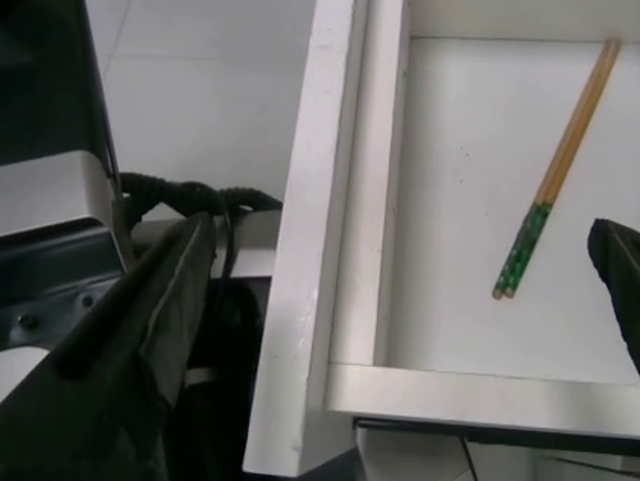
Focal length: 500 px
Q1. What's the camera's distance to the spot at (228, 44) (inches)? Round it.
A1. Its depth is about 37 in.

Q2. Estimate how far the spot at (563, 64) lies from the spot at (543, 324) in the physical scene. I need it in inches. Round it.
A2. Just about 9 in.

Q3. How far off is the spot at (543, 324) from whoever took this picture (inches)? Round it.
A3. Depth: 12 in.

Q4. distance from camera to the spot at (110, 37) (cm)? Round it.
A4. The spot at (110, 37) sits about 102 cm away.

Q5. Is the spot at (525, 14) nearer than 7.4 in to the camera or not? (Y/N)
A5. N

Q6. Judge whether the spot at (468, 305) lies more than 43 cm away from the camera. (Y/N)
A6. N

